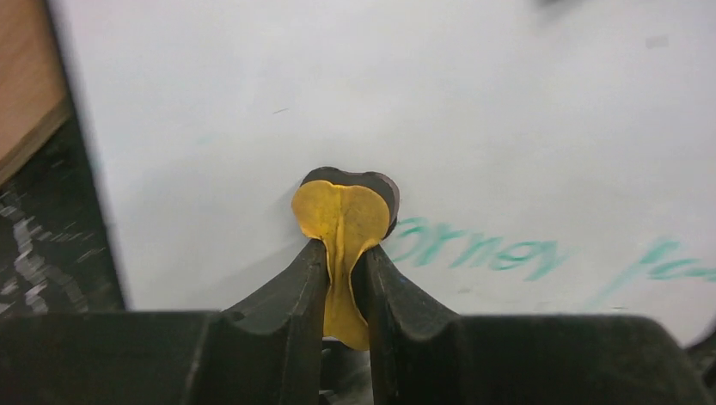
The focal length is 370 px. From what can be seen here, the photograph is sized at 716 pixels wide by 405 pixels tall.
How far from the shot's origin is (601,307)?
181mm

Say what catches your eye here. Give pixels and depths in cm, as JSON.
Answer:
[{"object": "green handwriting", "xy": [487, 253], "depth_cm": 16.4}]

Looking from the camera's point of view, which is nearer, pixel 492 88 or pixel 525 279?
pixel 492 88

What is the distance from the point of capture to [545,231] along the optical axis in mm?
160

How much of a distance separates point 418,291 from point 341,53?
3.31 inches

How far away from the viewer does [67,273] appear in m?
0.18

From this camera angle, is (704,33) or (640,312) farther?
(640,312)

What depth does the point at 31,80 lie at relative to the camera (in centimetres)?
18.8

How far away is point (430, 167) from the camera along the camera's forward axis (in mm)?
145

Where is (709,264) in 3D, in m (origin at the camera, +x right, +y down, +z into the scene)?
(0.163, 0.029, 0.173)

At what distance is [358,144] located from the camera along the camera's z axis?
0.461 ft

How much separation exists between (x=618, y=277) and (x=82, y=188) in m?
0.27

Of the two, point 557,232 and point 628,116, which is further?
point 557,232

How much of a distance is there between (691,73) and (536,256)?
0.284 feet

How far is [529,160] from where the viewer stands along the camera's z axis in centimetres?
14.5

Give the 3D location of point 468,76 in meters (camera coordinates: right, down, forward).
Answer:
(0.038, -0.044, 0.130)

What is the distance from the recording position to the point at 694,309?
0.610 feet

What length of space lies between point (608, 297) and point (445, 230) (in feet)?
0.31
